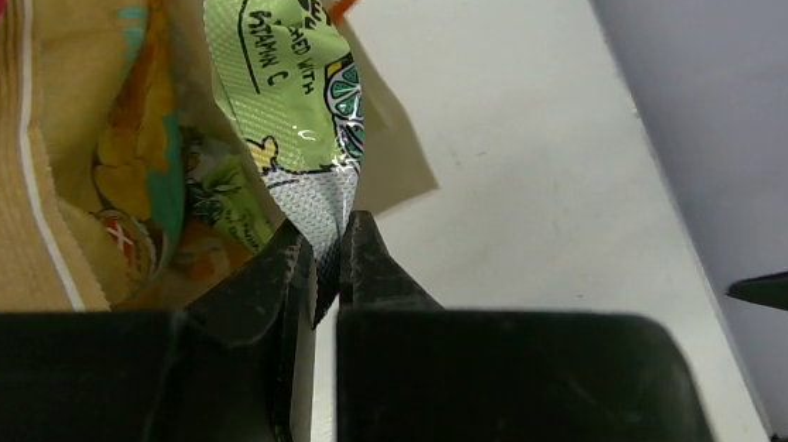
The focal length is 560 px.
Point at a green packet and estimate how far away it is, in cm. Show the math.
Pixel: (288, 91)
Opposite edges: (226, 114), (351, 55)
Span in the image = sqrt((351 - 226)^2 + (114 - 55)^2) = 138 px
Real span: about 3.1 cm
Depth = focal length * real span / span in the image = 560 * 3.1 / 138 = 12.6 cm
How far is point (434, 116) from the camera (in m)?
0.519
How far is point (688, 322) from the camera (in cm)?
60.5
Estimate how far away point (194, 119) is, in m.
0.264
